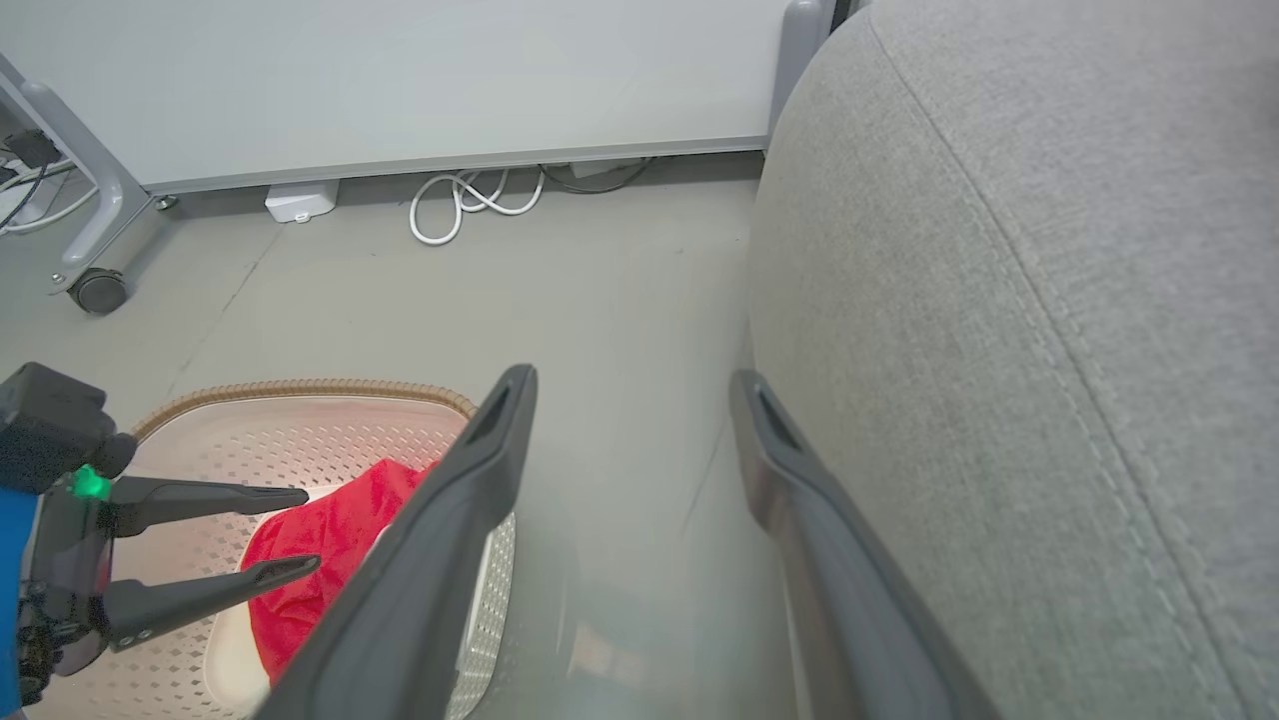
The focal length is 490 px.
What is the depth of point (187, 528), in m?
0.374
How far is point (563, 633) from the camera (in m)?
0.390
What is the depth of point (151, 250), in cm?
72.3
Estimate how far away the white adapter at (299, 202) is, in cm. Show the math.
Actual size ≈ 10.1 cm
Edge pixels: (265, 205), (336, 199)
Size in pixels = sqrt((336 - 265)^2 + (205 - 199)^2) = 71 px
Distance = focal length * actual size / size in pixels = 490 * 10.1 / 71 = 69.7 cm
